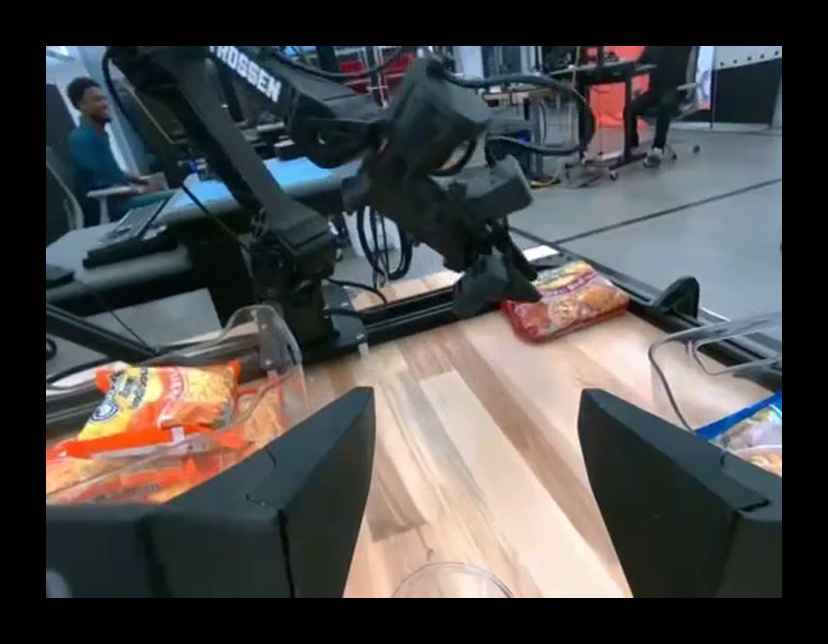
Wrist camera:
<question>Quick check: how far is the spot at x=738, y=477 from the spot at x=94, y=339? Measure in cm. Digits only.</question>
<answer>62.4</answer>
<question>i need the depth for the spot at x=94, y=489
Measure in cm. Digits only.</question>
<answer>39.5</answer>
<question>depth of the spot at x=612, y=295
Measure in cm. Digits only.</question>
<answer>57.2</answer>
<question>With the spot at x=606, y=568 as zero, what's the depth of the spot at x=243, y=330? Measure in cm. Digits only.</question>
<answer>25.9</answer>
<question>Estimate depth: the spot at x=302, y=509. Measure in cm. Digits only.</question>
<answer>6.3</answer>
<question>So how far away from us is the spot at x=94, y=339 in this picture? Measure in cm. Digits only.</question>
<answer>55.3</answer>
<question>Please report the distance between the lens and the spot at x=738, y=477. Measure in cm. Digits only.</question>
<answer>6.5</answer>
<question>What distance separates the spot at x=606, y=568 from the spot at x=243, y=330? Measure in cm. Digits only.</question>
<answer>43.1</answer>
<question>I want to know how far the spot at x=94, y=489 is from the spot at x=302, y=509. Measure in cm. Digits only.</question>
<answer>41.8</answer>
